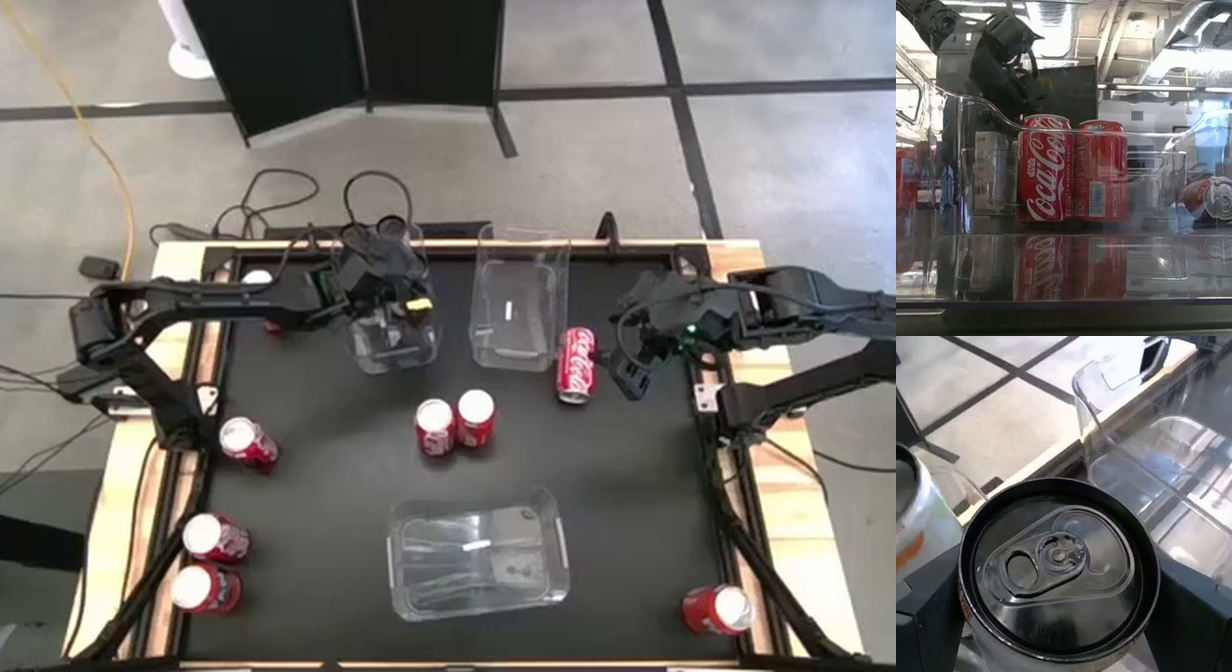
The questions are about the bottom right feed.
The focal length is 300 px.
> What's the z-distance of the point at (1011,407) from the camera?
1746 mm.
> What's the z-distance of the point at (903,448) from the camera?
128 mm.
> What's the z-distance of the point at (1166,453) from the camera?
339 mm.
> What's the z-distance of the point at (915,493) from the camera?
117 mm.
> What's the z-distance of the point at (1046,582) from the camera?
83 mm.
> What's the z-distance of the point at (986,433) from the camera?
1626 mm.
